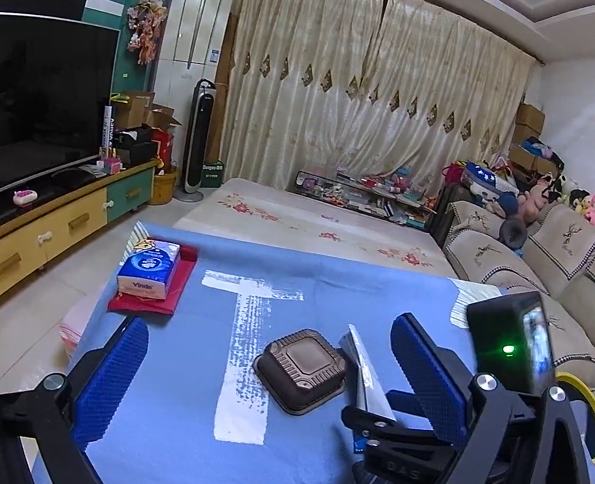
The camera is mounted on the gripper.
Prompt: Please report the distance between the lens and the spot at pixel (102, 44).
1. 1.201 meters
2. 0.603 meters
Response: 1.

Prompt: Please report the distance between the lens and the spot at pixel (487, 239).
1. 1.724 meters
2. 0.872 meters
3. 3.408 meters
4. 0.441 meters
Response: 1.

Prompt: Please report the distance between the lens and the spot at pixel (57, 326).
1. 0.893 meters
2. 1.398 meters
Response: 1.

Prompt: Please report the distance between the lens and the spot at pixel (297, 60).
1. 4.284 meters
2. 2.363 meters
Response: 2.

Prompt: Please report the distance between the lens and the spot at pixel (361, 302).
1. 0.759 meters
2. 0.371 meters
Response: 2.

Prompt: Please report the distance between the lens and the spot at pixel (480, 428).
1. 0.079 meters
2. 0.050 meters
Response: 2.

